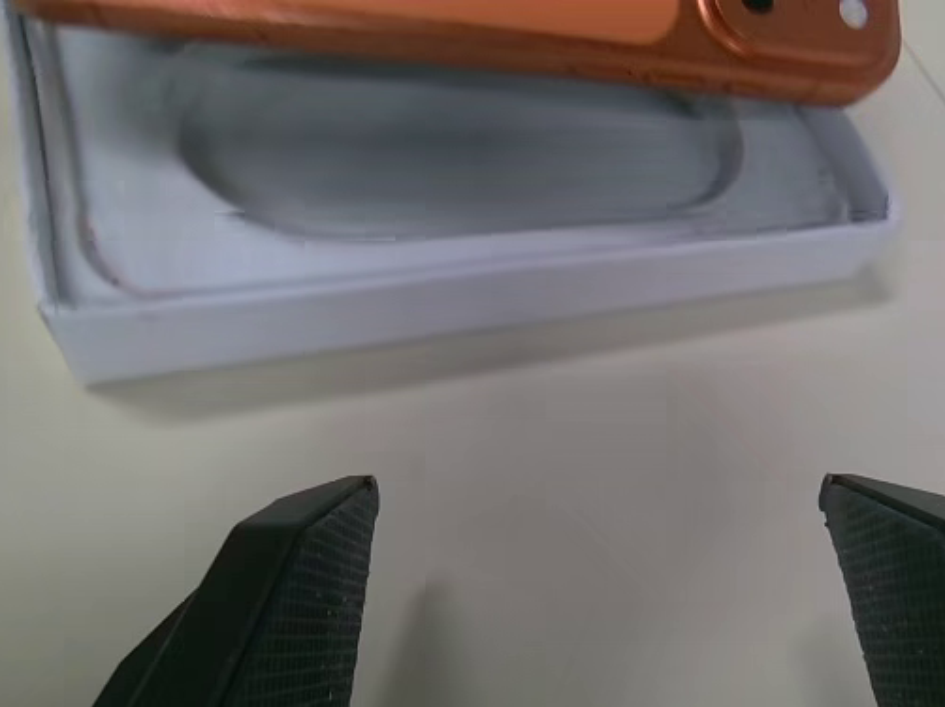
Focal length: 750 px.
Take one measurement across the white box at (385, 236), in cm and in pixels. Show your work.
Real span ≈ 16.3 cm
Endpoints: (27, 194), (792, 285)
Span in the image = sqrt((792 - 27)^2 + (285 - 194)^2) = 770 px
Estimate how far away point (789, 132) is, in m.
0.20
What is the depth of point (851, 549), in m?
0.10
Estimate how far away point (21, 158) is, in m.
0.13
